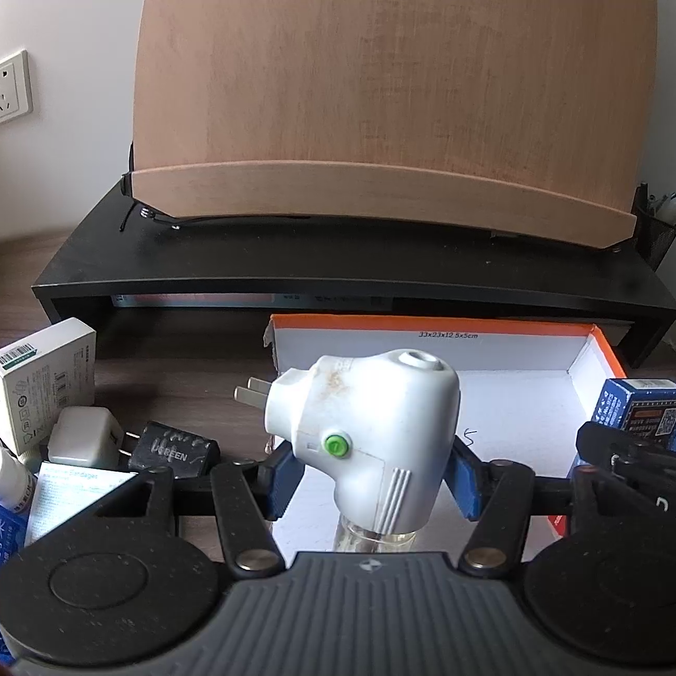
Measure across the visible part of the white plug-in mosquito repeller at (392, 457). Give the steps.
Real size ≈ 6.4 cm
Endpoints: (325, 355), (430, 514)
Size in the image = √((430 - 325)² + (514 - 355)²) = 191 px
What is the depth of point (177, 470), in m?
0.178
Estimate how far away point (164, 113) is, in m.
0.190
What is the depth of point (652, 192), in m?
0.384
